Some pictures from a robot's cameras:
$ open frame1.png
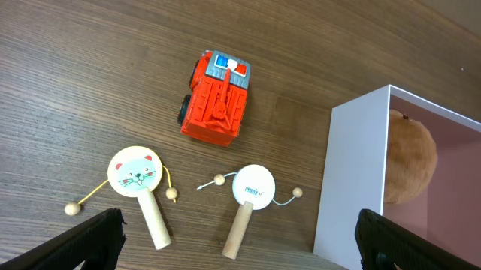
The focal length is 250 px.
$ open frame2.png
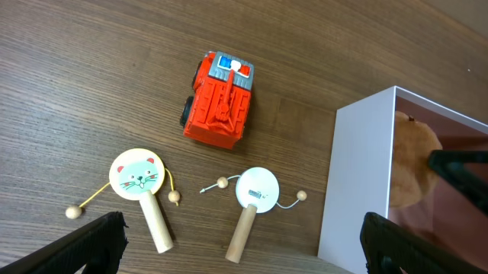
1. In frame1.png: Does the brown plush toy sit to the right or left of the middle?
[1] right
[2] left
1
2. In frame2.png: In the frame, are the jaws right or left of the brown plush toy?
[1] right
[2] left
2
